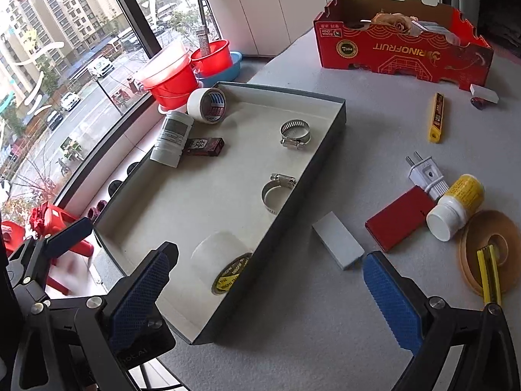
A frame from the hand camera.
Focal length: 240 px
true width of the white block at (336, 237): 0.024 m
